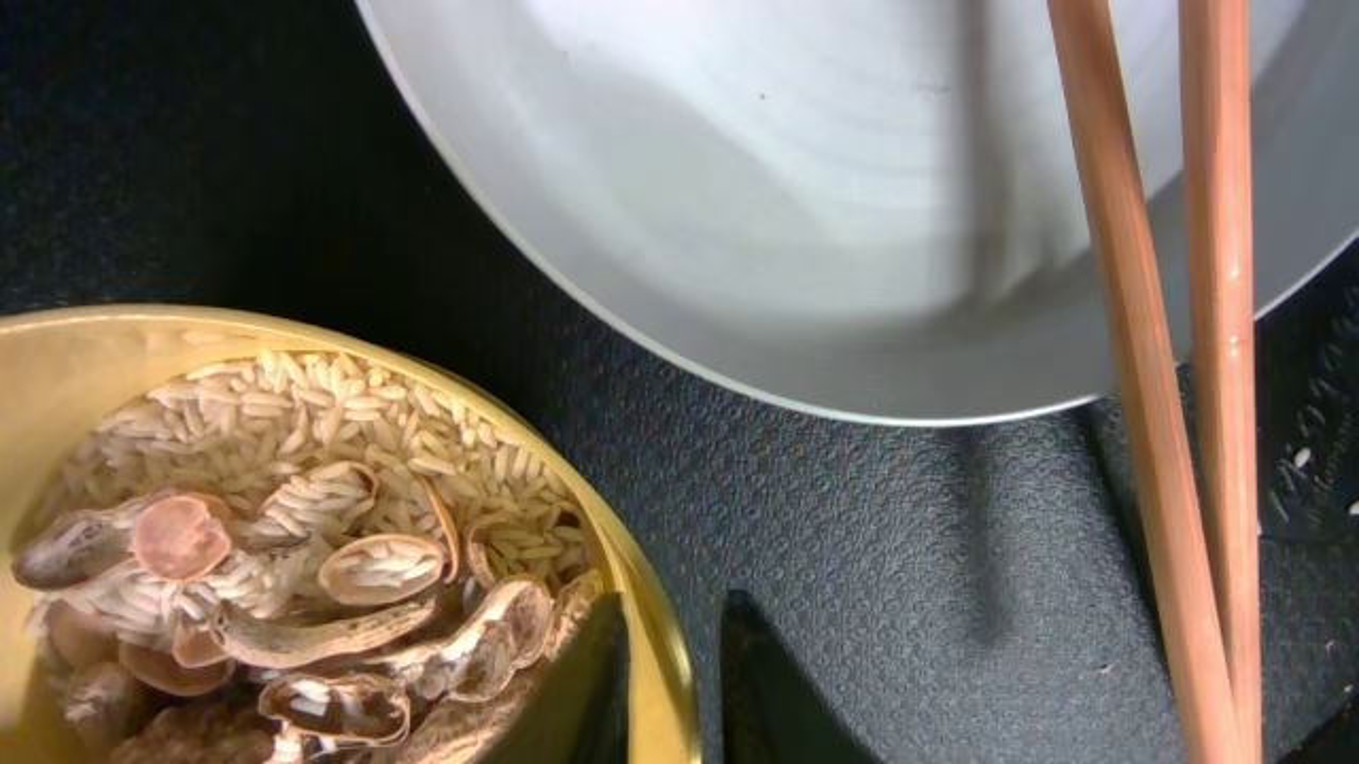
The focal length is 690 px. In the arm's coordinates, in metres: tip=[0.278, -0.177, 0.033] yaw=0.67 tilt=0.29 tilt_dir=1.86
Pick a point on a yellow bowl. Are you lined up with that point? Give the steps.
Yellow bowl: pixel (88, 357)
Going straight down, the gripper lands at: (652, 516)
Offset right in the image ≈ -0.084 m
Offset up in the image ≈ 0.036 m
Image right, in the arm's axes = (cos(yaw), sin(yaw)) = (cos(0.67), sin(0.67)) = (0.784, 0.621)
Image up, in the arm's axes = (-sin(yaw), cos(yaw)) = (-0.621, 0.784)
Move = offset right · image right + offset up · image up = -0.084 · (0.784, 0.621) + 0.036 · (-0.621, 0.784) = (-0.088, -0.024) m
New position = tip + move = (0.278, -0.177) + (-0.088, -0.024) = (0.190, -0.201) m
Length of the move = √((-0.088)² + (-0.024)²) = 0.091 m
Lined up (within 0.02 m)? 0.091 ≥ 0.02, so no
